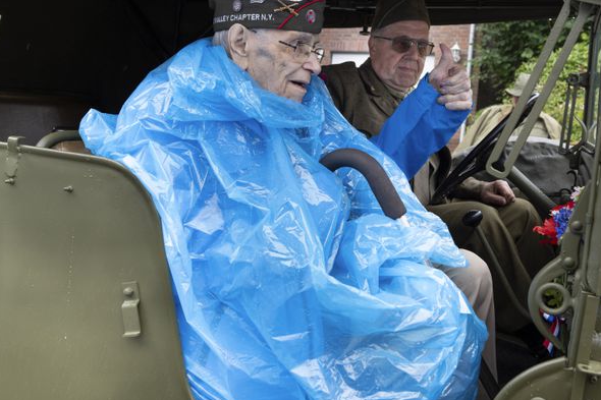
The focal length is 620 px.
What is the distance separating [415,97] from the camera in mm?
2432

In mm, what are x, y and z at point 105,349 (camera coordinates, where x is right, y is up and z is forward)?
(-498, -382, 1606)

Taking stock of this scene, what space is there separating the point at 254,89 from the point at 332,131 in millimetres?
537

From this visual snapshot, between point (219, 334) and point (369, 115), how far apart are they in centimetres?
166

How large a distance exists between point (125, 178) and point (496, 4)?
2640mm

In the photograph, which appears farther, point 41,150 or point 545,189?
point 545,189

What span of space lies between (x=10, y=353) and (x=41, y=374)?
115 mm

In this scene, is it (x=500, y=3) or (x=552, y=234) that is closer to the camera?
(x=552, y=234)

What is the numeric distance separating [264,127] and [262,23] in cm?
39

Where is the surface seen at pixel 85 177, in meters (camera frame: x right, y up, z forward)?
(-0.52, 0.05, 1.51)

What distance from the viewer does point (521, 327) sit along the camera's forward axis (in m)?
2.95

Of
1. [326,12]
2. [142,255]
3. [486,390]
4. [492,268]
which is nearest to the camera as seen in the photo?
[142,255]

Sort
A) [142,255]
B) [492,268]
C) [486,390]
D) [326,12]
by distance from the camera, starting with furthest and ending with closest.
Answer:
[326,12]
[492,268]
[486,390]
[142,255]

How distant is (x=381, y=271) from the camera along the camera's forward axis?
1695 millimetres

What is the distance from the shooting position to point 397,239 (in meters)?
1.75

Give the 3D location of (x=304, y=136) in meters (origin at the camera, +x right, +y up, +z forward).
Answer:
(0.01, 0.21, 2.03)

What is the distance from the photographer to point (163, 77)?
184 centimetres

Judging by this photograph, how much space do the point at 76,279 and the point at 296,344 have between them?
59 cm

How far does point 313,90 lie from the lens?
2.17 metres

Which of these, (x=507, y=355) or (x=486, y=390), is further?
(x=507, y=355)

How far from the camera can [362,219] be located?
1830mm

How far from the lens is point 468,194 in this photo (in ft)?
11.4

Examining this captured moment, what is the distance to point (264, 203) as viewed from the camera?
166cm
